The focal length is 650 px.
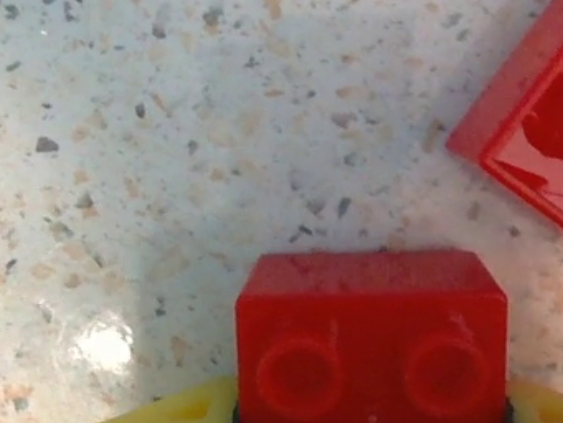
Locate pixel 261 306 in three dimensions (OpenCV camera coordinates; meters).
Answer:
(-0.002, 0.010, 0.072)

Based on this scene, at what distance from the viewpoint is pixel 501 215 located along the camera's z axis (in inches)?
3.59

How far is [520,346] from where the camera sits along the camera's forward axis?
9.5 centimetres

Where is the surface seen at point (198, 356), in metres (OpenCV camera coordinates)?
(-0.012, 0.021, 0.097)

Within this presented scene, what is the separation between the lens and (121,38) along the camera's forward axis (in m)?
0.089

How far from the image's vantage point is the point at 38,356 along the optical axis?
0.098 meters

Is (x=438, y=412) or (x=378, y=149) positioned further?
(x=378, y=149)

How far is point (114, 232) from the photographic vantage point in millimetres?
94

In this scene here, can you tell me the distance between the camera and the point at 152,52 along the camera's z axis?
89 millimetres

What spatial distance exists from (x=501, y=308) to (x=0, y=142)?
7.0 cm

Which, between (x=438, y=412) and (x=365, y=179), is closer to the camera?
(x=438, y=412)

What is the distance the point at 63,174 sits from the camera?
93 millimetres

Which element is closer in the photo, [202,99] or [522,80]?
[522,80]

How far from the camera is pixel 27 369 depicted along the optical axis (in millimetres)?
99

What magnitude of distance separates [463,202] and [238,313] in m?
0.038

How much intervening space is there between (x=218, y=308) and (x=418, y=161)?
36 millimetres

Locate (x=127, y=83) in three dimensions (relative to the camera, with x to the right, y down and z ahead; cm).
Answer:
(-2.1, -1.8, 9.0)

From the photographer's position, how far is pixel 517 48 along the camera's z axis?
0.264 ft

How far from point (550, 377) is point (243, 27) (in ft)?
0.228

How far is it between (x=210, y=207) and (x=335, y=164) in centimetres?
1.9
